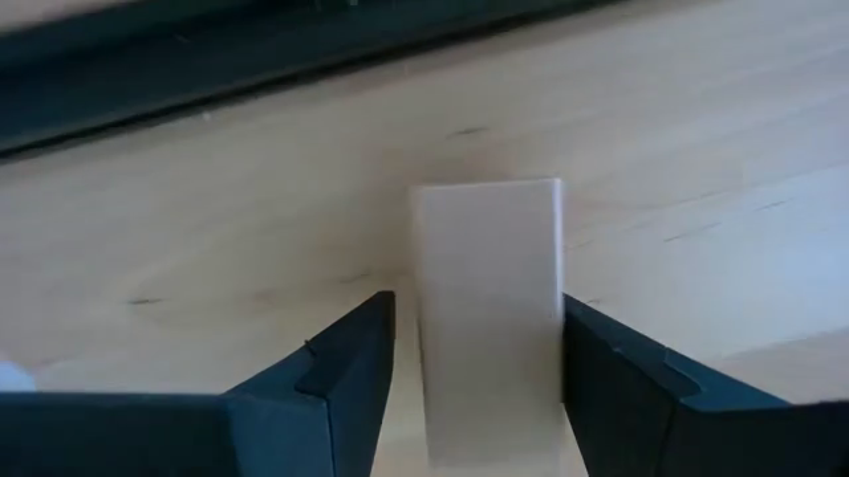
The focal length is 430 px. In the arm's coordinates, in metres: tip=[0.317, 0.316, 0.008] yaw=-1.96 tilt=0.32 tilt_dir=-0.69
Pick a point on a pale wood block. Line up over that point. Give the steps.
Pale wood block: at (490, 239)
Spot straight below the gripper: (467, 317)
Offset right in the picture: about 0.001 m
Offset up in the picture: about 0.020 m
Picture right, in the arm's axes = (cos(yaw), sin(yaw)) = (cos(-1.96), sin(-1.96)) = (-0.379, -0.925)
Picture up, in the arm's axes = (-sin(yaw), cos(yaw)) = (0.925, -0.379)
Move = offset right * picture right + offset up * picture up = 0.001 * (-0.379, -0.925) + 0.020 * (0.925, -0.379) = (0.018, -0.009) m
Target = tip + move = (0.317, 0.316) + (0.018, -0.009) = (0.335, 0.307) m
Length of the move = sqrt(0.018^2 + (-0.009)^2) = 0.02012 m
Lined up already (within 0.02 m)? 0.02012 >= 0.02, so no
